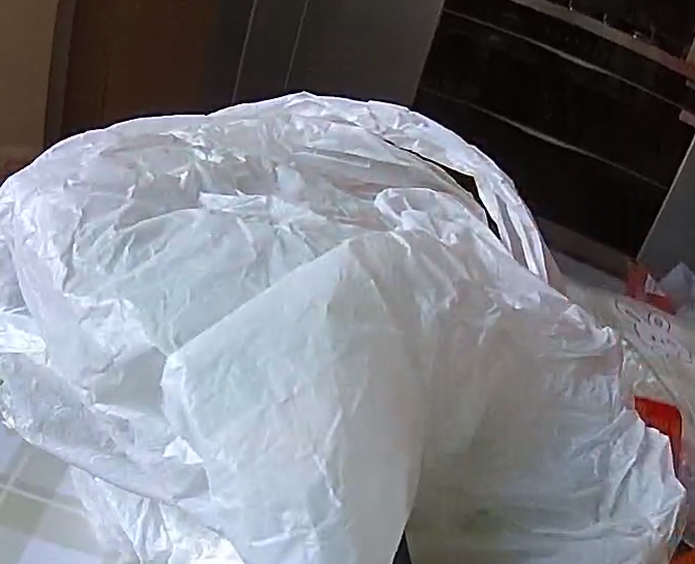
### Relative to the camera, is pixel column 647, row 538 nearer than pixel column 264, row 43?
yes

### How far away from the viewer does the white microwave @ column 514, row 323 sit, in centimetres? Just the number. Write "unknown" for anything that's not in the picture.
unknown

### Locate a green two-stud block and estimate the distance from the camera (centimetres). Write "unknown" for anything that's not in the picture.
unknown

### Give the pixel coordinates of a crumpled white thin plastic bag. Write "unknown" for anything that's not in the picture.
column 295, row 311

